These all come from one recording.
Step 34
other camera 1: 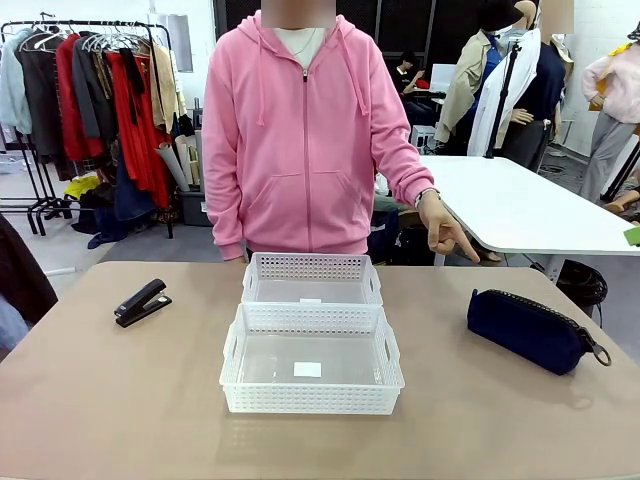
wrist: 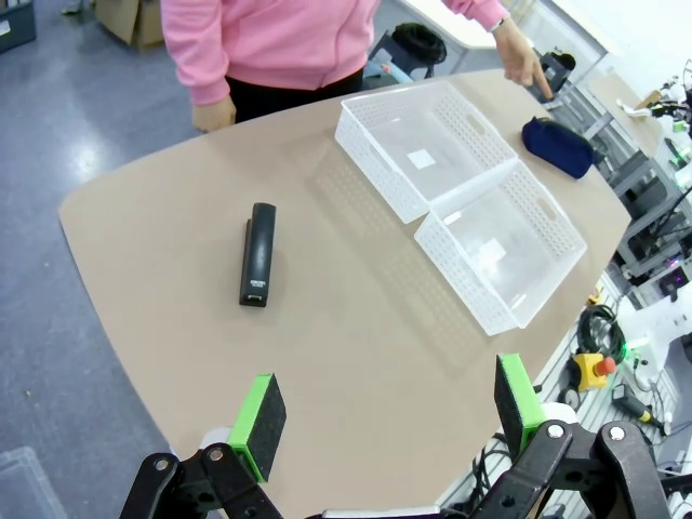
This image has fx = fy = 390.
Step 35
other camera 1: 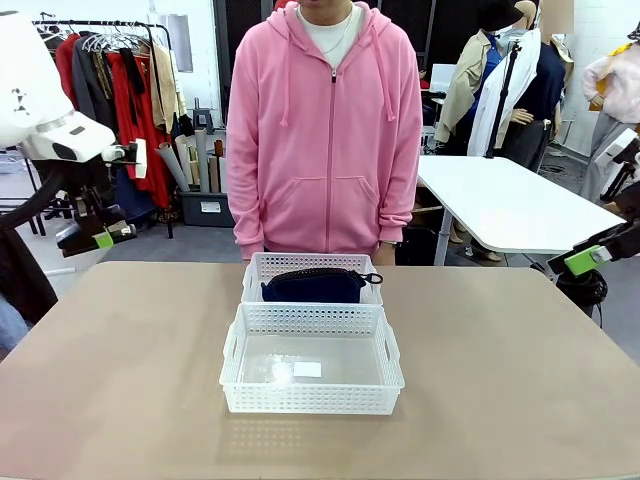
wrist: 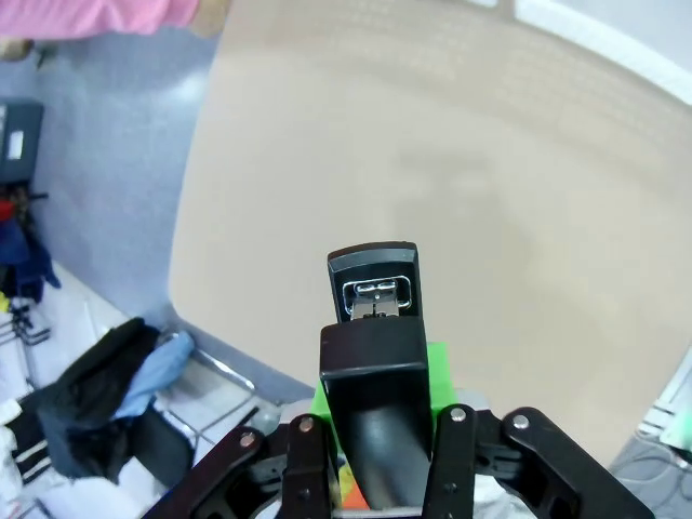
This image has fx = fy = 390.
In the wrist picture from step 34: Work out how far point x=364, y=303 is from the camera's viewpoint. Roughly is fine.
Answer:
The depth is 512mm.
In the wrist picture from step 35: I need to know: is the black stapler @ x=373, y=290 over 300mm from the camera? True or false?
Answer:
False.
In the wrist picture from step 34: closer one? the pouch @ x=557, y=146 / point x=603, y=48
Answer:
Pretty sure it's the pouch @ x=557, y=146.
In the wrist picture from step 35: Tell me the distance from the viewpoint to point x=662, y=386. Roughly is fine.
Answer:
Around 309mm.
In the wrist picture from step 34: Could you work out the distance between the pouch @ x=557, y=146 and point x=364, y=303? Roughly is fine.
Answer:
Close to 670mm.
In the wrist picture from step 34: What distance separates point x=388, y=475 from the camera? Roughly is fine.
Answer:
Around 418mm.
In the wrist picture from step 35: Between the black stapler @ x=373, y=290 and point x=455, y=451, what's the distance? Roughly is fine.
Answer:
About 62mm apart.
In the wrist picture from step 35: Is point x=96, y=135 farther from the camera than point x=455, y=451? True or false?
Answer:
True.
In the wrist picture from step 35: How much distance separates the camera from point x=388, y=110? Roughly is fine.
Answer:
Depth: 343mm.
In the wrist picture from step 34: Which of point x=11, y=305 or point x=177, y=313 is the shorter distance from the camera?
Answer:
Going with point x=177, y=313.
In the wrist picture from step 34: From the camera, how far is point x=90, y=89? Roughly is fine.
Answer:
Its depth is about 1577mm.
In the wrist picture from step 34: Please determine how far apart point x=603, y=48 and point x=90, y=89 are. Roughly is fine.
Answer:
Approximately 3604mm.
